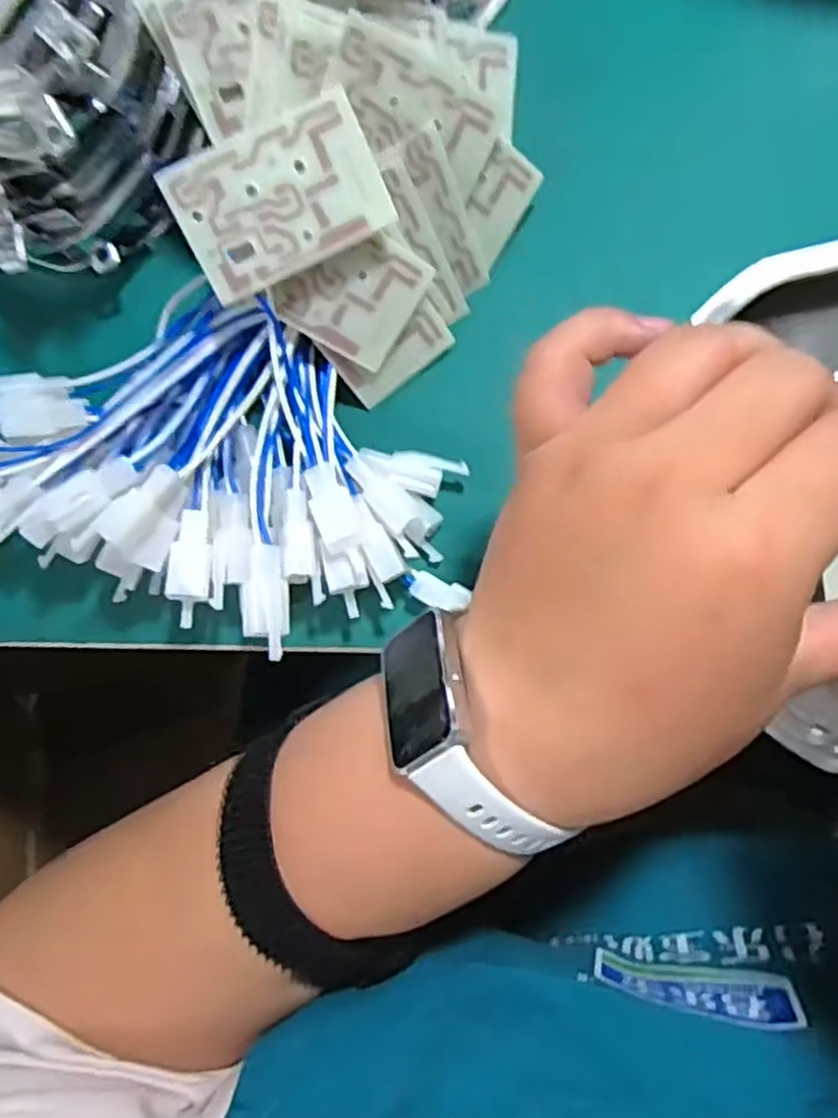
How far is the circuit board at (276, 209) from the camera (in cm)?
23.4
